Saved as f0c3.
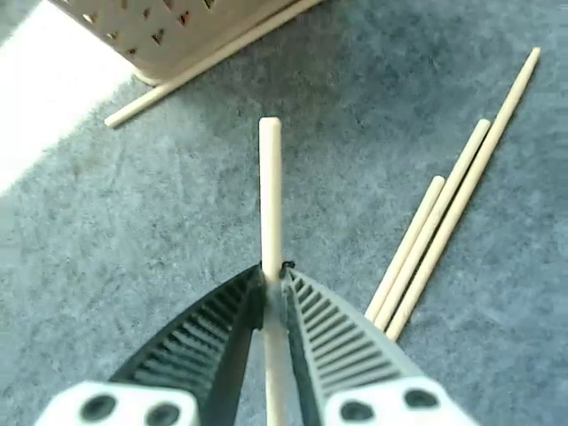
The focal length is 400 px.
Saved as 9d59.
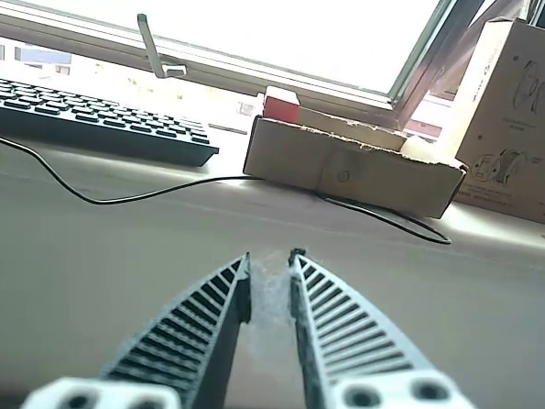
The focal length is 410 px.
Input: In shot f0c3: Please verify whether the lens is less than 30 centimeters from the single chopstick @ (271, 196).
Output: Yes
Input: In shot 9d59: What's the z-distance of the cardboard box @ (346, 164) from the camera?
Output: 34.4 centimeters or so.
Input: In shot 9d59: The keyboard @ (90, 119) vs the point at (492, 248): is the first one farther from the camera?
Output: No
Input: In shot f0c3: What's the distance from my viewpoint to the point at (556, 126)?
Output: Somewhere near 19.7 centimeters.
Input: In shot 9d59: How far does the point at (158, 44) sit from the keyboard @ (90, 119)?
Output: Close to 40.0 centimeters.
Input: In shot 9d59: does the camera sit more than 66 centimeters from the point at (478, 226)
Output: No
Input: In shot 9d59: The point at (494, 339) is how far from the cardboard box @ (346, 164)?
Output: They're about 29.5 centimeters apart.
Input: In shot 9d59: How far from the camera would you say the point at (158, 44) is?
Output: I'd say 66.6 centimeters.
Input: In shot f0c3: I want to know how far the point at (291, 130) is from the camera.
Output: 22.0 centimeters or so.
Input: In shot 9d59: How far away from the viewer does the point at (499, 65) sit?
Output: Looks like 40.1 centimeters.
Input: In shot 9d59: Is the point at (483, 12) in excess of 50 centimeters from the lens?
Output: Yes
